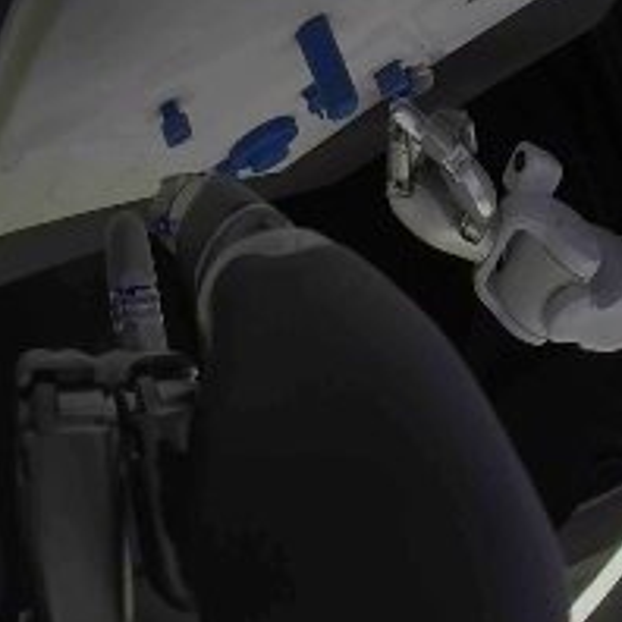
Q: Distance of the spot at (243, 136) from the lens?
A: 0.300 m
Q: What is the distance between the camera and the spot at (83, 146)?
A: 0.160 m
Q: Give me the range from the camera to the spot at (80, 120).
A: 0.135 m
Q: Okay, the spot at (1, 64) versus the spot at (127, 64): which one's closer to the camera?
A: the spot at (1, 64)
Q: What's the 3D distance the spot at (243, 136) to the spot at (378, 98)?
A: 0.153 m
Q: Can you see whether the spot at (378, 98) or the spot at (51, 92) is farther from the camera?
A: the spot at (378, 98)
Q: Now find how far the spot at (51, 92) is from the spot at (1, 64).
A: 0.018 m
